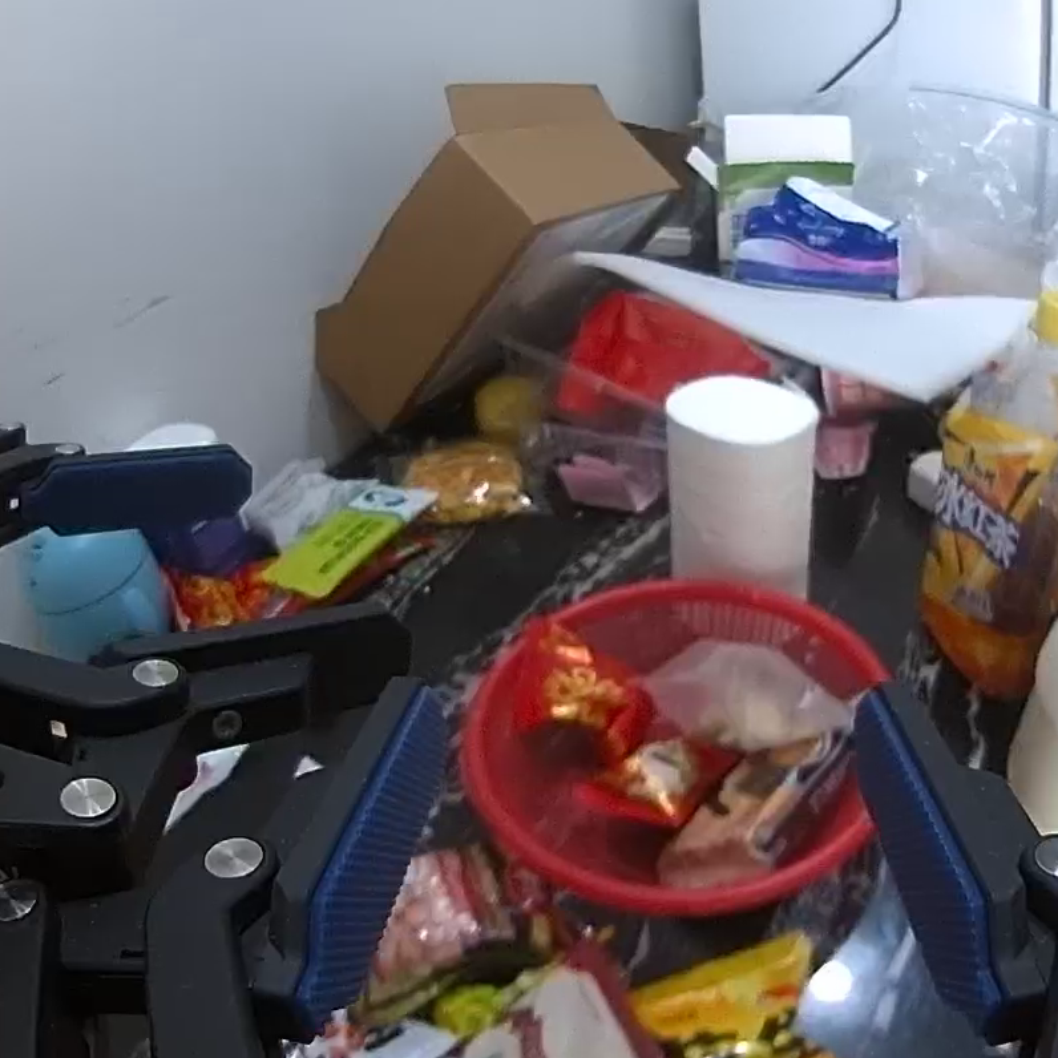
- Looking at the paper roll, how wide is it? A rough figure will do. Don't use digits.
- seven centimetres
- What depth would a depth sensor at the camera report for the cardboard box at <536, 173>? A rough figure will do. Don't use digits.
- fifty-two centimetres
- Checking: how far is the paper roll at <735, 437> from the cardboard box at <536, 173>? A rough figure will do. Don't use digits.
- twenty-seven centimetres
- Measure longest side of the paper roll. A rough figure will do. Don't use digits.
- ten centimetres
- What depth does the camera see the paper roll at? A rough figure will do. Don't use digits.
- thirty-seven centimetres
